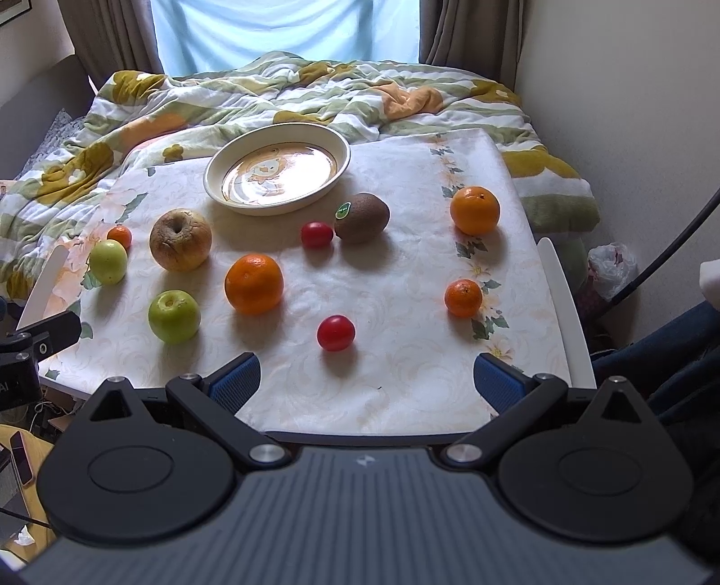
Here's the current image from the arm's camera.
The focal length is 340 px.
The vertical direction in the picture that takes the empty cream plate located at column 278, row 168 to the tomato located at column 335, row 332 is down.
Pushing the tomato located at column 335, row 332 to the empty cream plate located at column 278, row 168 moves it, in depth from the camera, farther
